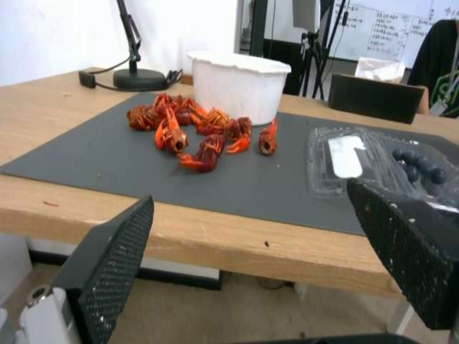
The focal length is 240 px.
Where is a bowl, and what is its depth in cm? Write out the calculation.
Pixel: (239, 88)
Edges: (192, 68), (280, 98)
Size in the image = √((280 - 192)² + (98 - 68)²) = 93 px
Actual size ≈ 18.6 cm
Depth = focal length × actual size / size in the image = 240 × 18.6 / 93 = 48.0 cm
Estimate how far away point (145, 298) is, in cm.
105.3
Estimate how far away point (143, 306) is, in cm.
102.2
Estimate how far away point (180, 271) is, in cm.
113.2
